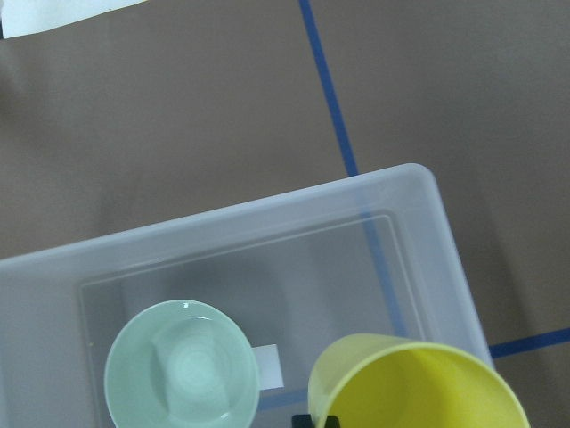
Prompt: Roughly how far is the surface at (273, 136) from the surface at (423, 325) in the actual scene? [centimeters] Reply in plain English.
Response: The surface at (273, 136) and the surface at (423, 325) are 20.1 cm apart.

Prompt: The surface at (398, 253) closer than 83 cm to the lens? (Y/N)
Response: Y

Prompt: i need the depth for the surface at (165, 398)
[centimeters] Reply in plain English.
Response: Relative to the camera, the surface at (165, 398) sits at a depth of 33.8 cm.

